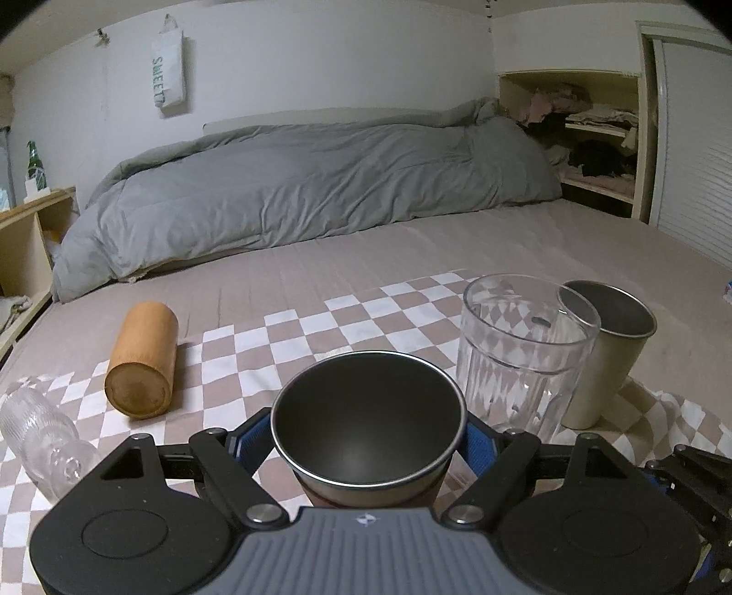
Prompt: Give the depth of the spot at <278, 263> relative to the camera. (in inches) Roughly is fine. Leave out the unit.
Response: 32

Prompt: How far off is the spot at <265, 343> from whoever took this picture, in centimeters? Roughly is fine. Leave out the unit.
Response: 37

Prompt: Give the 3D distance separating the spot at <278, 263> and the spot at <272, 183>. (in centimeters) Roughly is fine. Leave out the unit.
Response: 27

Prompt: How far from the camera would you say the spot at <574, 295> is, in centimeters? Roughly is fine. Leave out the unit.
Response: 17

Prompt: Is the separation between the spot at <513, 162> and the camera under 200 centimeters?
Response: Yes.

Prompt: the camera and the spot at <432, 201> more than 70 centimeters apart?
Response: Yes.

